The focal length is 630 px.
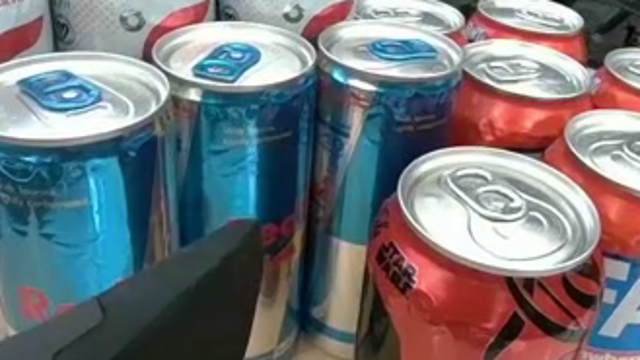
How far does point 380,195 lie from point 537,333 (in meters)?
0.091

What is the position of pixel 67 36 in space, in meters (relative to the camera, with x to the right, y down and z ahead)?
(-0.084, -0.049, 0.219)

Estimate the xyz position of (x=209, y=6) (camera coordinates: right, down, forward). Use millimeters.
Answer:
(-40, -63, 231)

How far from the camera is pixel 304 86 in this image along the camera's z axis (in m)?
0.203

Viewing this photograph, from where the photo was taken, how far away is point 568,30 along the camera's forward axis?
0.953ft

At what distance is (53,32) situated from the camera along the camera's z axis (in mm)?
220

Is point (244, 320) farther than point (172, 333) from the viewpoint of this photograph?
Yes

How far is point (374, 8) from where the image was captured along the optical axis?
11.34 inches

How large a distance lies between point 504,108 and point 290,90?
0.085m

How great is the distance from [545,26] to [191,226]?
19.4 centimetres

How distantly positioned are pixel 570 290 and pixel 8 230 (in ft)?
0.481

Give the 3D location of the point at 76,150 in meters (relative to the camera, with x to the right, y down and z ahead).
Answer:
(-0.059, -0.008, 0.163)

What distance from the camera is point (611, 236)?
7.14 inches

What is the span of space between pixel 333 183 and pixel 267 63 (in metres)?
0.051

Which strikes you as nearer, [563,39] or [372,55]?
[372,55]

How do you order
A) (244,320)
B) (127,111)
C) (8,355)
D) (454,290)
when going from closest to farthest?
(8,355) < (244,320) < (454,290) < (127,111)

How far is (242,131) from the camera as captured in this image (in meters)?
0.199

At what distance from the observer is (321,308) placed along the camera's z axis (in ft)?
0.884

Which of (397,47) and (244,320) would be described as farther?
(397,47)

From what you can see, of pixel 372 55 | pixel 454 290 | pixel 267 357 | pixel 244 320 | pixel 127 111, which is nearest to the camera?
pixel 244 320

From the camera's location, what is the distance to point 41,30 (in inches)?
8.22

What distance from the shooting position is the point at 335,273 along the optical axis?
0.254 meters
